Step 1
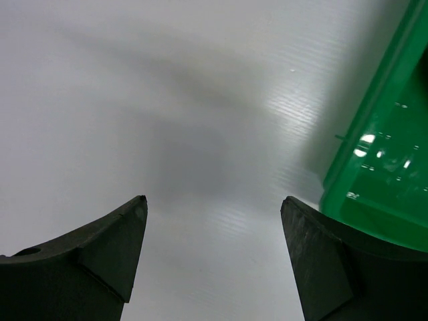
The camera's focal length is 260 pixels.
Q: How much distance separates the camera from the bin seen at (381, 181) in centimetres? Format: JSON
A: {"result_cm": 22.9}
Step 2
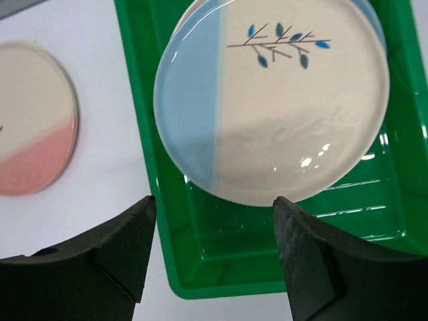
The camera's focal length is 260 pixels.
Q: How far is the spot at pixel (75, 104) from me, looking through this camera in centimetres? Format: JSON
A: {"result_cm": 33.3}
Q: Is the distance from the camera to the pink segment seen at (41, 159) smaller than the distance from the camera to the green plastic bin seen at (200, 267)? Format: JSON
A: {"result": false}
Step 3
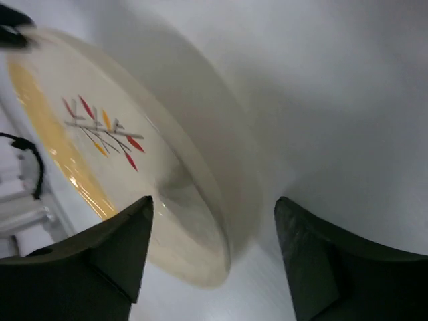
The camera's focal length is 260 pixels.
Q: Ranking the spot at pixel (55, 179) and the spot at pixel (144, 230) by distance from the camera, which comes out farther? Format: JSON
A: {"result": "spot at pixel (55, 179)"}
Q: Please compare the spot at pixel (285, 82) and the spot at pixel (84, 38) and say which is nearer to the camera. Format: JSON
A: {"result": "spot at pixel (285, 82)"}
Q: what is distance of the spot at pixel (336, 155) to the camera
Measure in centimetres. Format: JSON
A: {"result_cm": 11.9}
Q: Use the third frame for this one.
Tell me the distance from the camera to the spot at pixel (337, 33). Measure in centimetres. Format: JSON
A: {"result_cm": 10.6}
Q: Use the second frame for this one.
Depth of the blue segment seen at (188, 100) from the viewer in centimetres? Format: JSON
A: {"result_cm": 25.5}
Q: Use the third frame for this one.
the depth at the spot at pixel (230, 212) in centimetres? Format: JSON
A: {"result_cm": 17.4}
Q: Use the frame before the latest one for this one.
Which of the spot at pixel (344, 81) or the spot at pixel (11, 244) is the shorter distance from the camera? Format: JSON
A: {"result": "spot at pixel (344, 81)"}
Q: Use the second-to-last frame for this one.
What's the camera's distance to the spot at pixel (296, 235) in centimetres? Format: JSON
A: {"result_cm": 10.6}
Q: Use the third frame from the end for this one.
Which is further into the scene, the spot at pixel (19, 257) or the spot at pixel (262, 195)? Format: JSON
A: {"result": "spot at pixel (262, 195)"}
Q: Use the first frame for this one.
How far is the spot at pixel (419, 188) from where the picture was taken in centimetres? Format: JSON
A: {"result_cm": 22.7}
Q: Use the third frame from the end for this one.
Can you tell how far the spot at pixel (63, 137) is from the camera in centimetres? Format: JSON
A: {"result_cm": 25.1}
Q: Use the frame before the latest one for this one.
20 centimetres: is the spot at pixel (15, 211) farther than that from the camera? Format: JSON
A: {"result": true}
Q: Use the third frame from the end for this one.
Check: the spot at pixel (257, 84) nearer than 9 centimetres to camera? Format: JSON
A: {"result": false}
